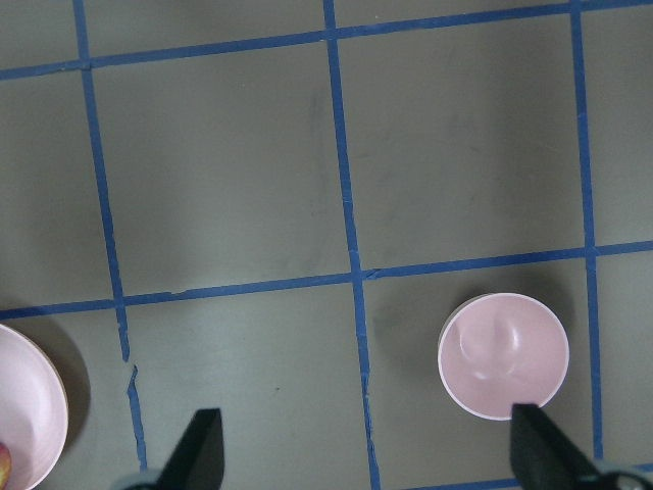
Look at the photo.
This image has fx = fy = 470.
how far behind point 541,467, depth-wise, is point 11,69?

Roughly 33 cm.

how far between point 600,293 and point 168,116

~46 cm

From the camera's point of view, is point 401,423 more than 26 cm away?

Yes.

